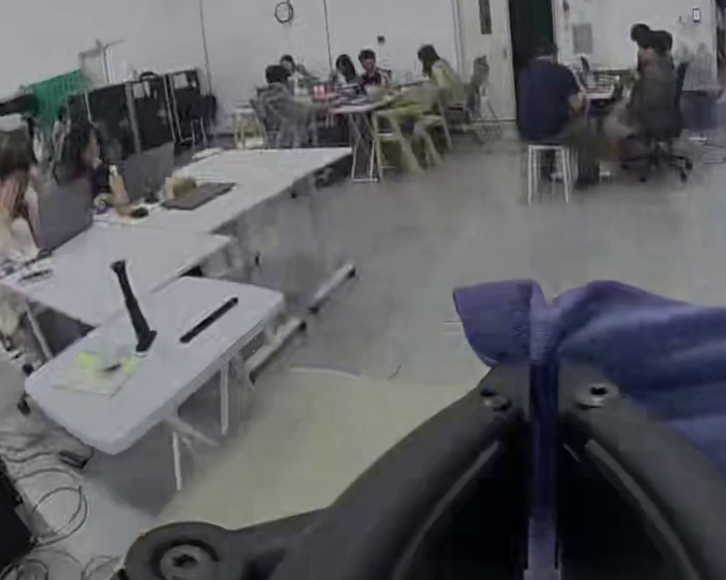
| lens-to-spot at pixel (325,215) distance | 4.17 meters |
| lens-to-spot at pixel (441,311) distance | 2.56 meters |
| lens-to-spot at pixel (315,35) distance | 6.79 meters |
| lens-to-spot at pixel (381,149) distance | 4.58 meters |
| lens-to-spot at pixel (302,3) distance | 6.63 meters |
